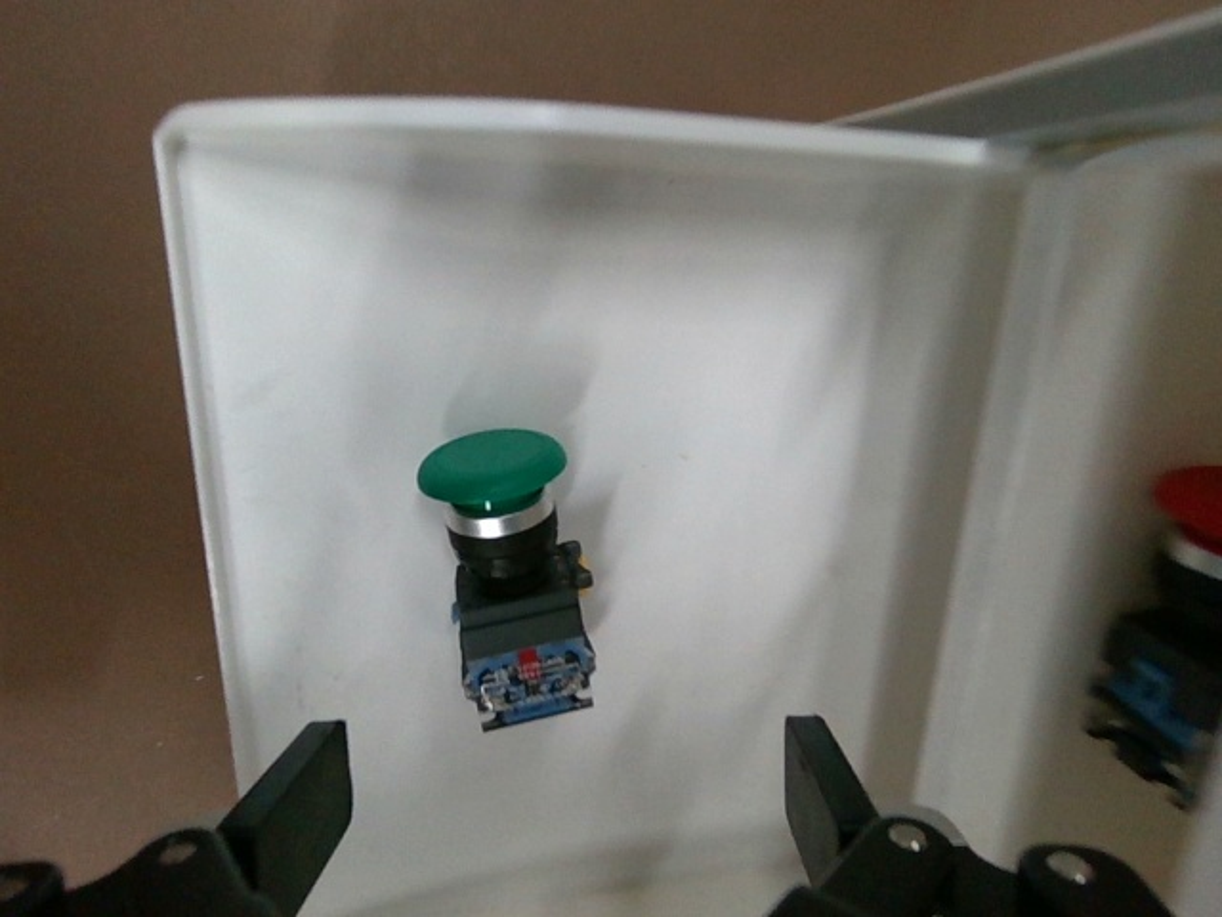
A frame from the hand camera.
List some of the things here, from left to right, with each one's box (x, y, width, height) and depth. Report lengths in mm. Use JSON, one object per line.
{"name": "white plastic bin", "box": [157, 99, 1065, 818], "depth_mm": 254}
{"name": "green push button", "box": [416, 428, 151, 90], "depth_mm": 192}

